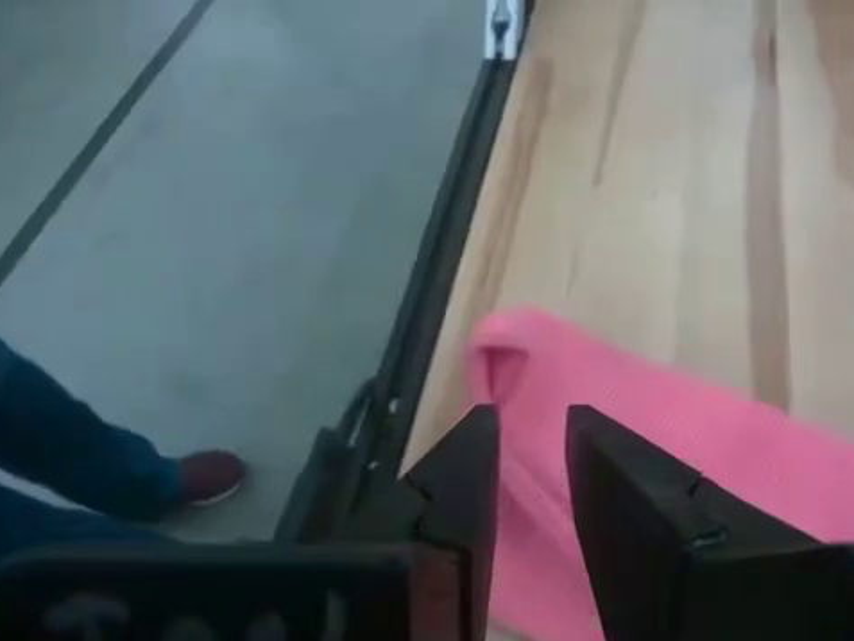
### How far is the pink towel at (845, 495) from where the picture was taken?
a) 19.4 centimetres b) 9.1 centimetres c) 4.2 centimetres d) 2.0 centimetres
a

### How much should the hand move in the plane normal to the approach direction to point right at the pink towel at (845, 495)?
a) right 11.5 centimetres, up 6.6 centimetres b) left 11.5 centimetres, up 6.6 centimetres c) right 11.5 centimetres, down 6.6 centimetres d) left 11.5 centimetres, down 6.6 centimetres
c

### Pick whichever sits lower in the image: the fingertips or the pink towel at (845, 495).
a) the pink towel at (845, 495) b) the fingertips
a

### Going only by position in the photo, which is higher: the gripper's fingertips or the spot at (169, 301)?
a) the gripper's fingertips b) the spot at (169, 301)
b

